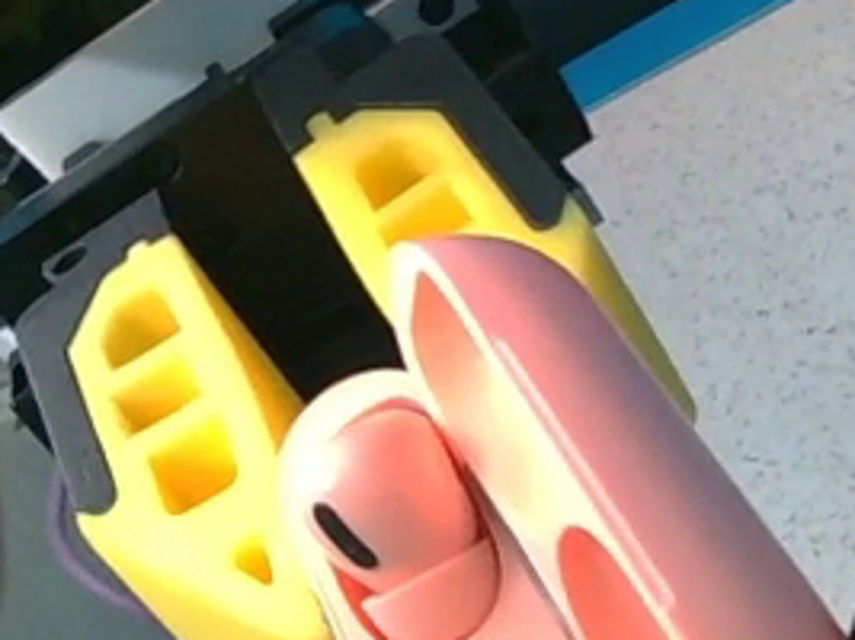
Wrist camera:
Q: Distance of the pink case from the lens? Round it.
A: 0.09 m.
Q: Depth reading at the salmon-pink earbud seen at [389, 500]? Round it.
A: 0.11 m.
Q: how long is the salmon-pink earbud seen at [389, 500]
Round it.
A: 0.02 m.
